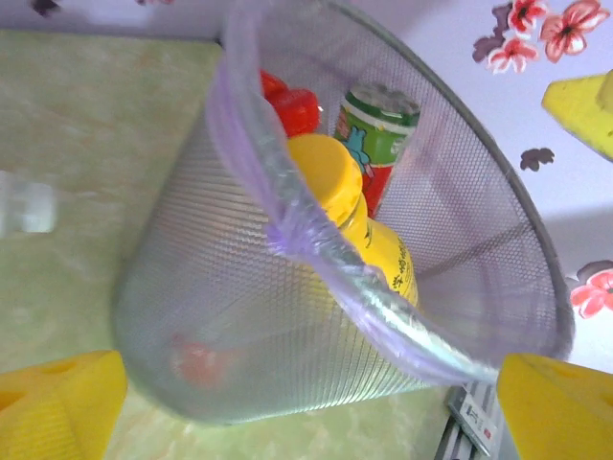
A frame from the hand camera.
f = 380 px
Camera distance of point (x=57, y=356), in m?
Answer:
Point (x=57, y=356) lies at roughly 0.293 meters from the camera.
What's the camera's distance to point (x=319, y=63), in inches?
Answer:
The z-distance from the camera to point (x=319, y=63) is 11.3 inches.
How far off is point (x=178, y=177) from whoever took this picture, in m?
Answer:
Looking through the camera, point (x=178, y=177) is about 0.206 meters away.
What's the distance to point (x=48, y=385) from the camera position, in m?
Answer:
The range from the camera to point (x=48, y=385) is 0.069 meters.
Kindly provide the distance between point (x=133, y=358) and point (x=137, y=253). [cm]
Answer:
distance from point (x=133, y=358) to point (x=137, y=253) is roughly 9.9 centimeters
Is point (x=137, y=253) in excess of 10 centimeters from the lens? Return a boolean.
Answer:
true
